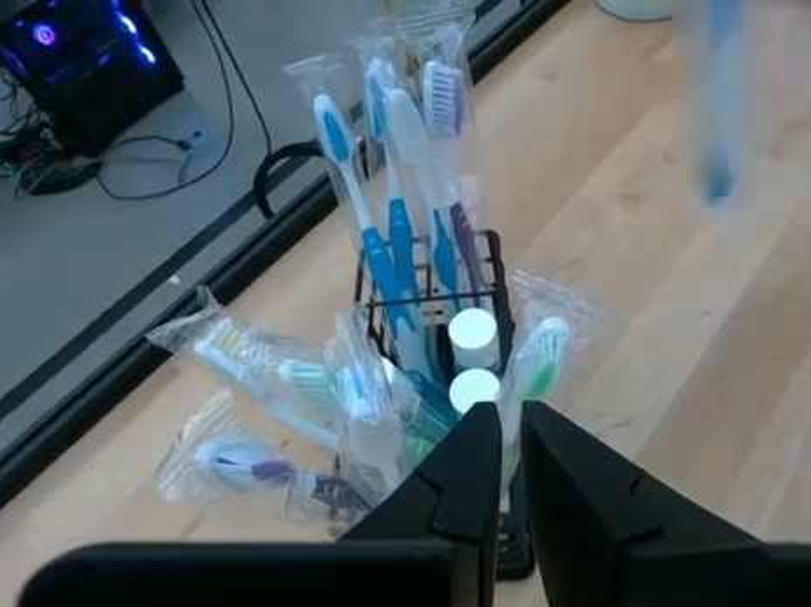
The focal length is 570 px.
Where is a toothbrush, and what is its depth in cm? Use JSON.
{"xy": [336, 139], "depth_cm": 23.5}
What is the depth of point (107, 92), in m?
2.07
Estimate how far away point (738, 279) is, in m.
0.37
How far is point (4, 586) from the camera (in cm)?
33.5
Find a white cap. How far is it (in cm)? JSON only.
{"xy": [473, 327], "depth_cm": 25.9}
